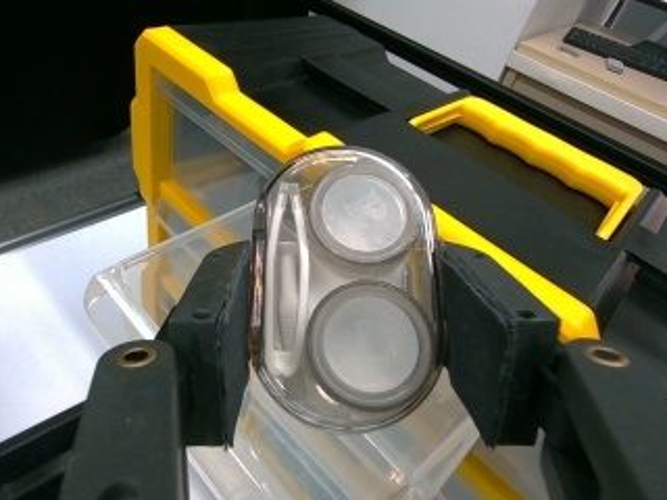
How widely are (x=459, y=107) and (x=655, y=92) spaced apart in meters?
1.154

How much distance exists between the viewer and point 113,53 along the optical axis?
125.8cm

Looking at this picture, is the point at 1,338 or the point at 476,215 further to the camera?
the point at 1,338

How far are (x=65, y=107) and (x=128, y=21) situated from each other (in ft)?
0.994

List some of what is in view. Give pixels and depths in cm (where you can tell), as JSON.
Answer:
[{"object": "keyboard", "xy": [657, 57], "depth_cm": 129.7}, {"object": "clear oval case", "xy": [344, 286]}, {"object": "open drawer", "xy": [167, 303]}]

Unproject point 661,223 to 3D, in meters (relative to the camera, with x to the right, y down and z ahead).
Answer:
(0.162, -0.013, 0.233)

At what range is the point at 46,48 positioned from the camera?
1.114 m

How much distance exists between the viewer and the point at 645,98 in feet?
3.572

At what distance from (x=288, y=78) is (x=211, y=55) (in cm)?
4.2

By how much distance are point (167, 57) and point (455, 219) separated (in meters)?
0.169

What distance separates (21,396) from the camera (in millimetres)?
379

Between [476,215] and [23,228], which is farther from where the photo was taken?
[23,228]

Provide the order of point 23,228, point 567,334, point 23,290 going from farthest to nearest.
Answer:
point 23,228 > point 23,290 > point 567,334

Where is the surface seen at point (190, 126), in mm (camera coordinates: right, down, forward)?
(-83, -72, 257)

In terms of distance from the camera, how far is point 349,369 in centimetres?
8.5

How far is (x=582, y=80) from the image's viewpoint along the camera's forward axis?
110.4 cm

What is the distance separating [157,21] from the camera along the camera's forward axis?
4.231 ft

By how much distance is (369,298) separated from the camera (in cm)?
8.5
